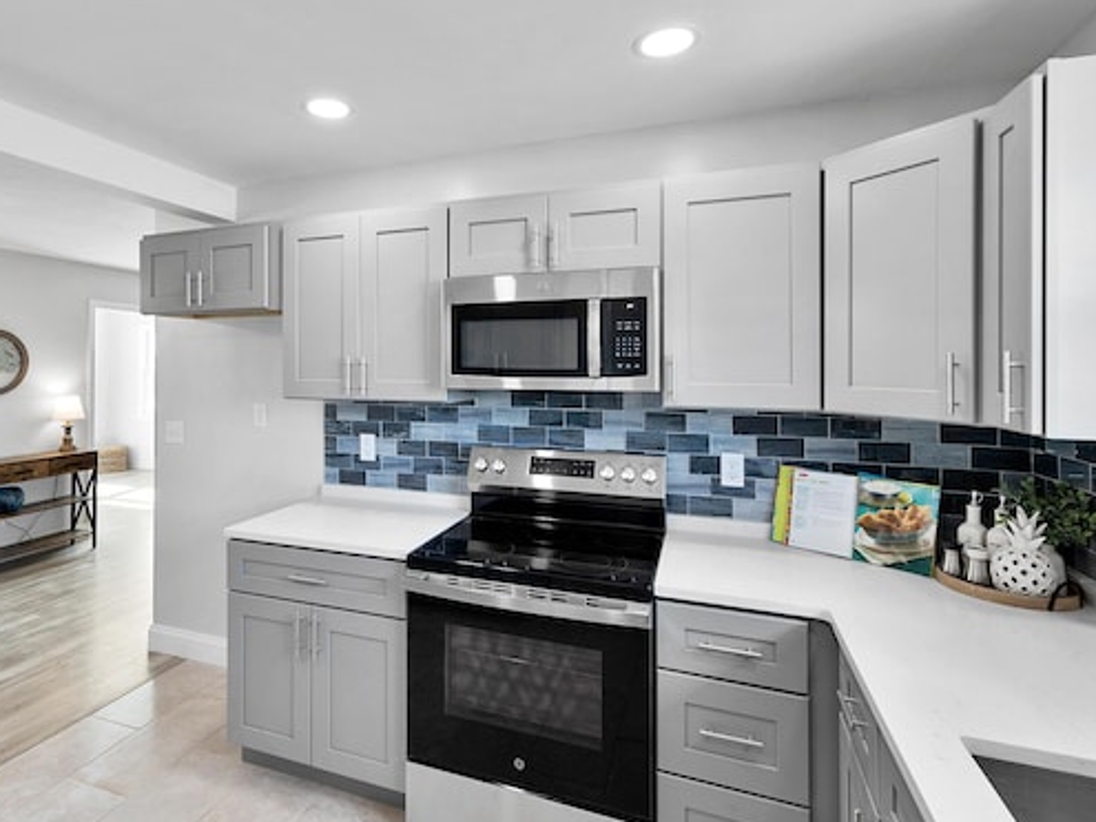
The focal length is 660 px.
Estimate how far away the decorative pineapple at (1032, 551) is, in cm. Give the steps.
Endpoints: (1021, 506), (1021, 595)
Physical size ≈ 22.7 cm
Size in pixels = 595 - 506 = 89 px
Depth = focal length · physical size / size in pixels = 660 · 22.7 / 89 = 168.3 cm
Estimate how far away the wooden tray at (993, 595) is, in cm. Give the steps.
Endpoints: (939, 584), (1084, 598)
Physical size ≈ 36.5 cm
Size in pixels = √((1084 - 939)² + (598 - 584)²) = 146 px
Depth = focal length · physical size / size in pixels = 660 · 36.5 / 146 = 165.0 cm
